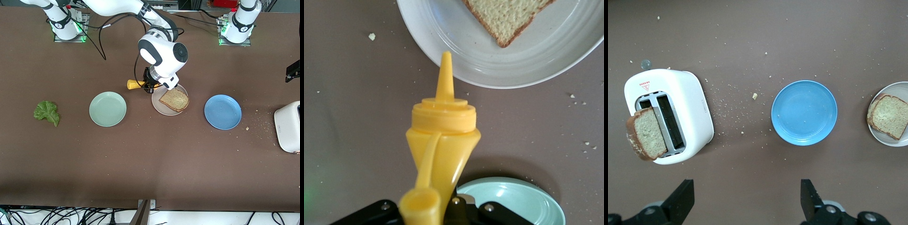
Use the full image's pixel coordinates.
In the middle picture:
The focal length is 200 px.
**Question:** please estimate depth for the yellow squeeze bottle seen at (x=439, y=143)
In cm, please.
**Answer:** Roughly 12.6 cm.

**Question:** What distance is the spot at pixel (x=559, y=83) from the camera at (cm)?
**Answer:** About 22.8 cm from the camera.

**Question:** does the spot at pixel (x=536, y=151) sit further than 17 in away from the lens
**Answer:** No

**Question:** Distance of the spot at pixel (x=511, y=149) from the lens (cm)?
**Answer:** Its depth is about 28.4 cm.

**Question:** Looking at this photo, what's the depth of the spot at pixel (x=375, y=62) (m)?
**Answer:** Maybe 0.249 m.

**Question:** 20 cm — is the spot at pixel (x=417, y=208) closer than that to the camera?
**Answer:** Yes

